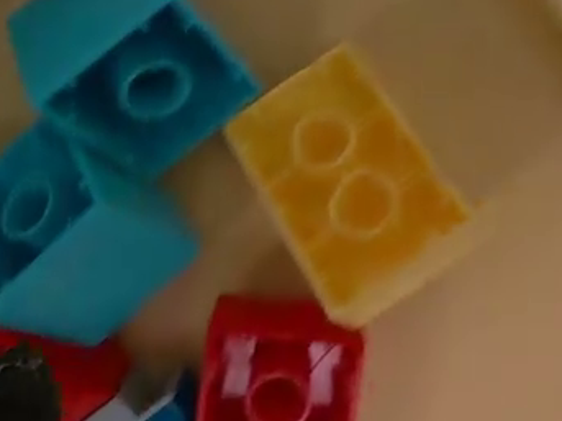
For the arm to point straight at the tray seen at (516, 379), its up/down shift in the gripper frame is 0.047 m down.
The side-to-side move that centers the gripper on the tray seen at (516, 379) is 0.039 m right.
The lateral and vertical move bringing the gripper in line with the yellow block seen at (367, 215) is 0.001 m right and 0.007 m up.
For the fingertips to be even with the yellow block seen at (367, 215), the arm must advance 0.035 m.
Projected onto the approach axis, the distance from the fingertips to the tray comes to 0.047 m.
